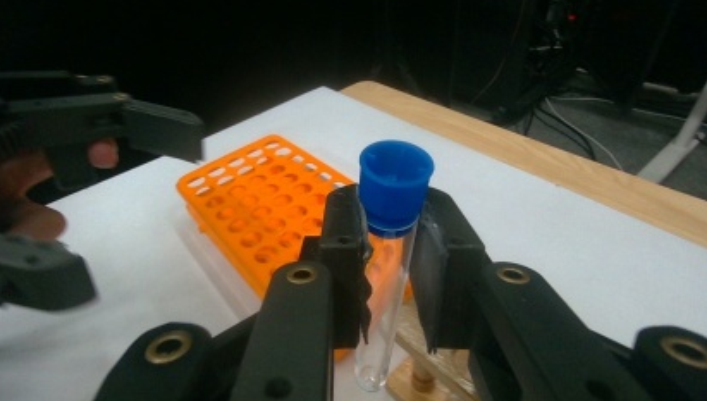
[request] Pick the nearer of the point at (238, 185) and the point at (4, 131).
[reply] point at (4, 131)
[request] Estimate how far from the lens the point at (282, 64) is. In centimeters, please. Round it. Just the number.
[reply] 131
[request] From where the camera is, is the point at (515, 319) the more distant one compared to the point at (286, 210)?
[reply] no
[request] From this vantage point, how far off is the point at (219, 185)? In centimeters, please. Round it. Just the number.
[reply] 36
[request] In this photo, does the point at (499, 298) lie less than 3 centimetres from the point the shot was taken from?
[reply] no
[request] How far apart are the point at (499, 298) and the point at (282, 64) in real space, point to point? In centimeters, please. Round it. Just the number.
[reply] 136
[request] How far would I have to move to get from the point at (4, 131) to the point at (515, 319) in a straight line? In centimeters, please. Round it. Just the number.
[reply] 21
